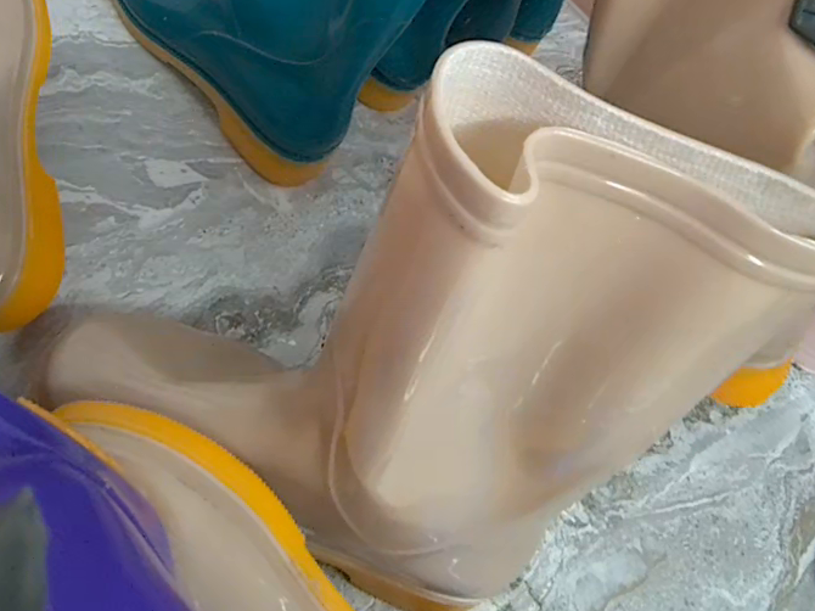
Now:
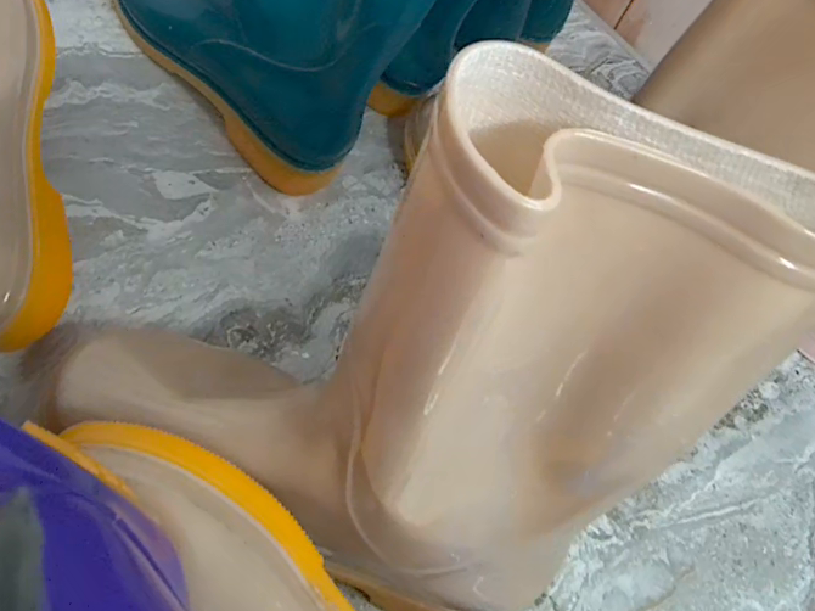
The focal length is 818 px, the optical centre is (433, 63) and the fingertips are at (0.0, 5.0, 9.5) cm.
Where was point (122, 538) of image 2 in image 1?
[112, 508]
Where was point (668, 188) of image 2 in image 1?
[643, 185]
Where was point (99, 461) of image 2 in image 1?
[89, 437]
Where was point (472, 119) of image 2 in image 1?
[456, 116]
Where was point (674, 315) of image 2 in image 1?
[647, 308]
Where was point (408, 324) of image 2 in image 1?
[390, 311]
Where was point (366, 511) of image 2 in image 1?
[348, 493]
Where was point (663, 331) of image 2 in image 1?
[636, 323]
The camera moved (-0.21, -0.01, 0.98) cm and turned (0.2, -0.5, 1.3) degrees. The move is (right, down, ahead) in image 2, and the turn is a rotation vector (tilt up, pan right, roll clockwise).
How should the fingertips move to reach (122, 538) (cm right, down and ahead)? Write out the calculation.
In image 1: (112, 508)
Lens distortion: small
Corrected for the turn = (112, 508) rotated by (-0.2, 0.5, -1.3) degrees = (130, 517)
Parallax in y = 517 − 538 = -21 px
Pixels from centre = 517 − 63 = 454 px
Depth = (focal length × move down − pixels from centre × move ahead) / parallax = (818 × (-0.01) − 454 × 0.98) / (-21) = (-8.18 − 444.92) / (-21) = -453.1 / (-21) = 21.6 cm
Right of the camera ≈ -8.2 cm
Down from the camera ≈ 11.7 cm
Offset = (right, down, depth) − fingertips = (-8.2, 11.7, 21.6) − (0.0, 5.0, 9.5) = (-8.2, 6.7, 12.1) cm
Between the fingers? no
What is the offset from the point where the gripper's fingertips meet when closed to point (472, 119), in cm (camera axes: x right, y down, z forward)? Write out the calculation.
In image 1: (456, 116)
Lens distortion: small
Corrected for the turn = (456, 116) rotated by (-0.2, 0.5, -1.3) degrees = (464, 118)
Parallax in x = 464 − 472 = -8 px, too small to triangulate
Depth ≈ 22.0 cm
Right of the camera = (x − centre x) × depth / focal length = (472 − 433) × 22.0 / 818 = 1.0 cm
Down from the camera = (y − centre y) × depth / focal length = (119 − 63) × 22.0 / 818 = 1.5 cm
Offset = (right, down, depth) − fingertips = (1.0, 1.5, 22.0) − (0.0, 5.0, 9.5) = (1.0, -3.5, 12.5) cm
Between the fingers? no
